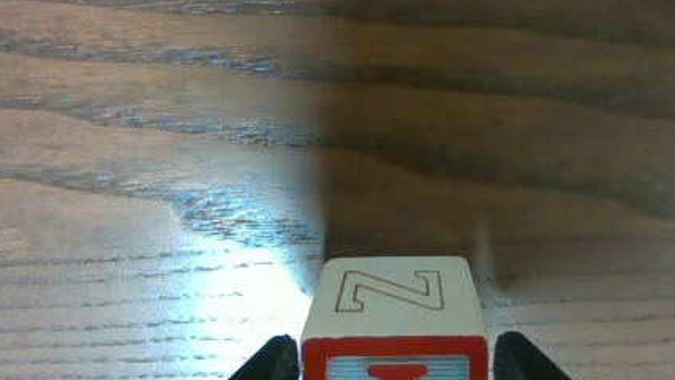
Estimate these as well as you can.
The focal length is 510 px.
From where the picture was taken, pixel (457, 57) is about 96 mm away.
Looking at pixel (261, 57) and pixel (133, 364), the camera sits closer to pixel (261, 57).
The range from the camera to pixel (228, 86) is 103 mm.
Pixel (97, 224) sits 114 mm from the camera.
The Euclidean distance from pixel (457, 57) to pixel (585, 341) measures 68 mm.
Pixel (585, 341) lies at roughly 109 mm from the camera.
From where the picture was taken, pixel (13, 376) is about 127 mm away.
